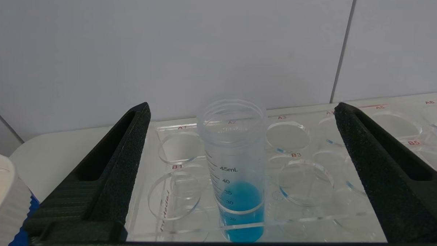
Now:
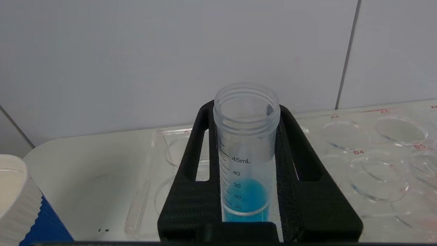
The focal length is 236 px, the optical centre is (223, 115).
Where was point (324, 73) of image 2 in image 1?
[320, 68]
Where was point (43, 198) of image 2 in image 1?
[32, 197]
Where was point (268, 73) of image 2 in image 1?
[264, 67]
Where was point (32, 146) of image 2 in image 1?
[21, 141]
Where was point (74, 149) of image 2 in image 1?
[66, 145]
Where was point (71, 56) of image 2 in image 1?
[60, 49]
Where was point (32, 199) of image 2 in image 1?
[21, 200]
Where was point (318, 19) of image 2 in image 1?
[315, 13]
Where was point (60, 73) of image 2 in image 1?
[49, 66]
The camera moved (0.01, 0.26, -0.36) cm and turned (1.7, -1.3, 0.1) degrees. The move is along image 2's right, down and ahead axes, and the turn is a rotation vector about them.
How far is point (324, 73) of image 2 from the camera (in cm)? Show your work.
Same point in image 1: (320, 68)
Lens distortion: small
Corrected for the turn = (320, 68) rotated by (-1.7, 1.3, -0.1) degrees = (326, 75)
Shift in x = 326 − 324 = 2 px, too small to triangulate
Depth ≈ 26.5 cm
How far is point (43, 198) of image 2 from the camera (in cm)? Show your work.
Same point in image 1: (32, 197)
Lens distortion: small
Corrected for the turn = (32, 197) rotated by (-1.7, 1.3, -0.1) degrees = (39, 204)
Shift in y = 204 − 198 = 6 px, too small to triangulate
Depth ≈ 15.5 cm
